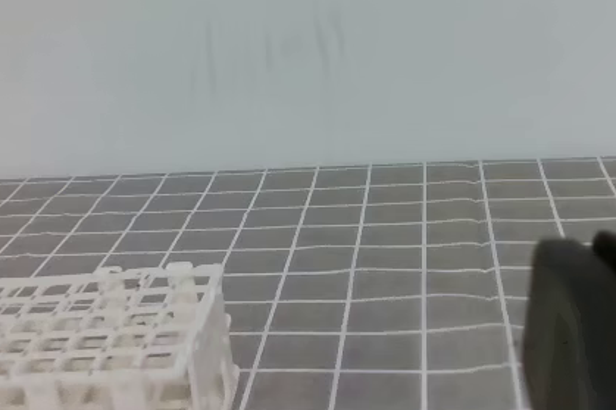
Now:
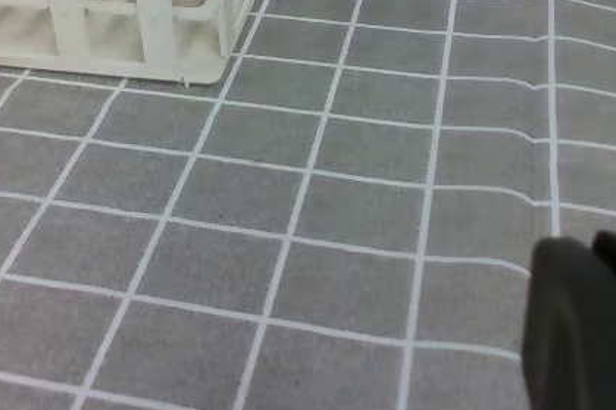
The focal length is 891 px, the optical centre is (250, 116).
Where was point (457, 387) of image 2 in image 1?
out of view
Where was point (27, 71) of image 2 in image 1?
out of view
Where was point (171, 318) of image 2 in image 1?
out of view
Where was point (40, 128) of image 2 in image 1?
out of view
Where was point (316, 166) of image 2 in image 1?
out of view
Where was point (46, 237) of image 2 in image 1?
out of view
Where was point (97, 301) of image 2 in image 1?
out of view
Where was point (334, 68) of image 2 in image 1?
out of view
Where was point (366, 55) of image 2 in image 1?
out of view
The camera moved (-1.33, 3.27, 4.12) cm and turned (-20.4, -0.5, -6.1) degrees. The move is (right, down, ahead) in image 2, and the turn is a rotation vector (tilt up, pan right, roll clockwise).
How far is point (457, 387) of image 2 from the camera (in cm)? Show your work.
In image 1: out of view, so can't triangulate
Depth by eye ~ 27.2 cm
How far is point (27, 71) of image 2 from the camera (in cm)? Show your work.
In image 1: out of view, so can't triangulate
Depth by eye ~ 41.8 cm
